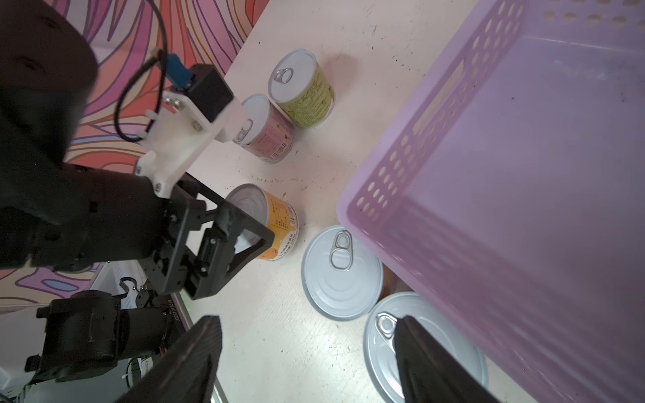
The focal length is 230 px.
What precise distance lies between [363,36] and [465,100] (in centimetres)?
19.7

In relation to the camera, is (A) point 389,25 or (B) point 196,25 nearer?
(A) point 389,25

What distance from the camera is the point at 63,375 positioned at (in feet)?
0.870

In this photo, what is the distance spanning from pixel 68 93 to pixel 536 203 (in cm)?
30.4

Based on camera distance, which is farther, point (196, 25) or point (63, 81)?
point (196, 25)

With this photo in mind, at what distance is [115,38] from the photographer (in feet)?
1.329

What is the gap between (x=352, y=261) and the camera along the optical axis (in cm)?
20.1

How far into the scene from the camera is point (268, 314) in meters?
0.288

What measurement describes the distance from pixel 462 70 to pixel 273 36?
0.399 metres

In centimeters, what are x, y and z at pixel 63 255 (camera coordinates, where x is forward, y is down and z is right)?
(11.9, 2.7, -13.1)

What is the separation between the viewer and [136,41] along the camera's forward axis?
1.390 ft

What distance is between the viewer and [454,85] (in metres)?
0.202

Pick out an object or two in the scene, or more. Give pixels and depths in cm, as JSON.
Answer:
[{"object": "basket", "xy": [436, 146], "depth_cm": 24.3}, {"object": "orange-labelled tin", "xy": [279, 223], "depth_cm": 25.3}]

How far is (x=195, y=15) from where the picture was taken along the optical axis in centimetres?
47.6

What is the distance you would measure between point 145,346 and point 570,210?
51.5 centimetres

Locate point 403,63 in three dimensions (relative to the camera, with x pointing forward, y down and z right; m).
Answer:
(0.297, -0.168, 0.121)

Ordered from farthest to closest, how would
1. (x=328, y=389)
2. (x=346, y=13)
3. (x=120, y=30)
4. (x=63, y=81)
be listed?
(x=120, y=30), (x=346, y=13), (x=328, y=389), (x=63, y=81)

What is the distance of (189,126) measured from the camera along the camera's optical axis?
157mm
